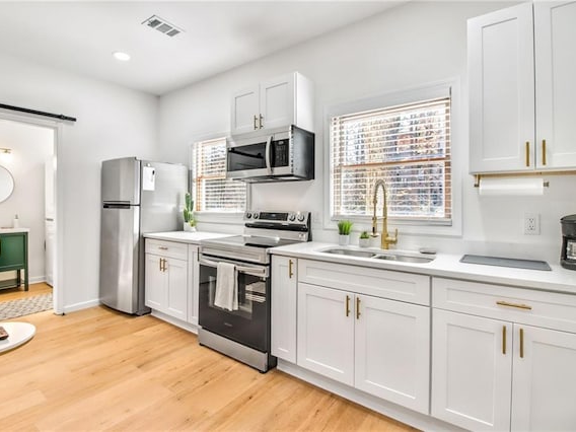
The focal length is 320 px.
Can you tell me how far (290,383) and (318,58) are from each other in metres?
2.74

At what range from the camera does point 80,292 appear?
12.0 ft

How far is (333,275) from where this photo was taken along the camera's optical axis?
2.11m

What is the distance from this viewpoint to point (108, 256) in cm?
371

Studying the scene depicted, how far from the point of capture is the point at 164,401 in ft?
6.65

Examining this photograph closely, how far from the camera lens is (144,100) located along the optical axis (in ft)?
14.1

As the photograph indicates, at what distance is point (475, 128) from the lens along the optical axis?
6.27 ft

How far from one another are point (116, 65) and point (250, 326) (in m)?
3.16

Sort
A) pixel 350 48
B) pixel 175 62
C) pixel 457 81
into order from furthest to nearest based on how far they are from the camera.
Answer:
pixel 175 62 > pixel 350 48 > pixel 457 81

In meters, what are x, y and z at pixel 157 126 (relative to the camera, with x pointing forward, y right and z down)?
(4.46, -1.88, -1.29)

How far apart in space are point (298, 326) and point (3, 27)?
139 inches

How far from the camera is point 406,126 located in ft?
8.16

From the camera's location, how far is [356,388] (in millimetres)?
2056

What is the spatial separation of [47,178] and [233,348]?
14.4 feet

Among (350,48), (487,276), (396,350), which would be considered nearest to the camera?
(487,276)

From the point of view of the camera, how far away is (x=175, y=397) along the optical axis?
207 cm

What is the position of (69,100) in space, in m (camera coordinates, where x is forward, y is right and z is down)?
(3.56, -2.54, -1.34)

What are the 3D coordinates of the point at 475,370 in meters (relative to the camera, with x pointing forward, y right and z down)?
(1.62, 0.93, 0.77)

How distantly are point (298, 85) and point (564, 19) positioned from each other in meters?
1.67

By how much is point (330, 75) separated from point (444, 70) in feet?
3.09

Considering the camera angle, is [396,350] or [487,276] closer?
[487,276]

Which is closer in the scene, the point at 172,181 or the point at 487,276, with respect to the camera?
the point at 487,276

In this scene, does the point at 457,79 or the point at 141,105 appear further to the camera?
the point at 141,105
